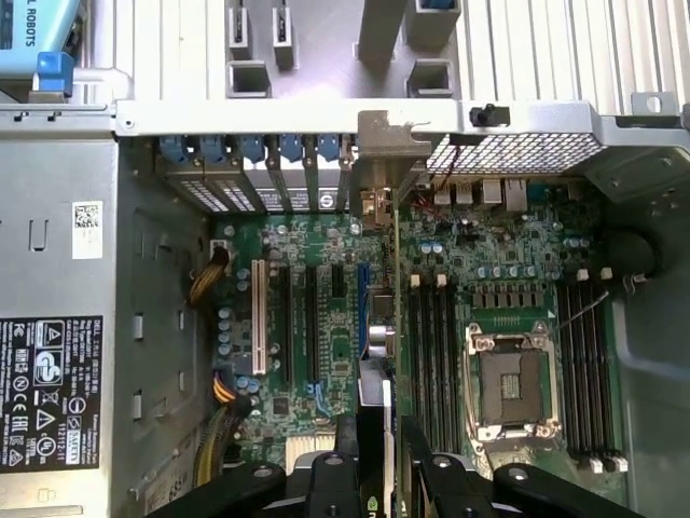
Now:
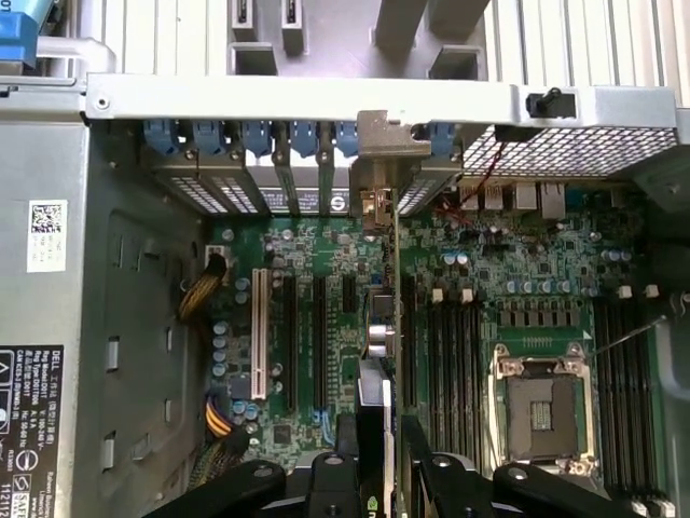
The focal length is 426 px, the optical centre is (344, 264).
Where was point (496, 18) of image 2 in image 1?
[468, 32]
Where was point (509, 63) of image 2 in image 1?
[480, 72]
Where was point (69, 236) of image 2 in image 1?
[104, 230]
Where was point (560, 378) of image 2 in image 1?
[527, 352]
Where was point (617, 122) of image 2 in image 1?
[544, 129]
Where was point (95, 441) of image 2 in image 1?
[127, 396]
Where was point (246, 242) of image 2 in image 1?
[245, 236]
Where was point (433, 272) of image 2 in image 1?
[413, 261]
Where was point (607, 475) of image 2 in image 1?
[570, 437]
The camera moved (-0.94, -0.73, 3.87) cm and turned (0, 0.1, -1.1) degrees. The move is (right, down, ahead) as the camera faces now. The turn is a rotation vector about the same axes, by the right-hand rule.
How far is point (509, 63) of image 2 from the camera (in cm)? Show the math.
Match in image 1: (480, 72)
Lens distortion: small
With the camera's turn undone = (480, 72) rotated by (0, -0.1, 1.1) degrees = (483, 75)
Shift in x = 483 - 509 = -26 px
Pixels from centre = 483 - 344 = 139 px
Depth = (focal length · move right - pixels from centre · move ahead) / shift = (426 · (-0.94) - 139 · 3.87) / (-26) = (-400.44 - 537.93) / (-26) = -938.37 / (-26) = 36.1 cm
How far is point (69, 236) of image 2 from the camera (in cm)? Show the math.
Match in image 1: (104, 230)
Lens distortion: small
With the camera's turn undone = (104, 230) rotated by (0, -0.1, 1.1) degrees = (104, 225)
Shift in x = 104 - 69 = 35 px
Pixels from centre = 104 - 344 = -240 px
Depth = (focal length · move right - pixels from centre · move ahead) / shift = (426 · (-0.94) - (-240) · 3.87) / 35 = (-400.44 - (-928.8)) / 35 = 528.36 / 35 = 15.1 cm
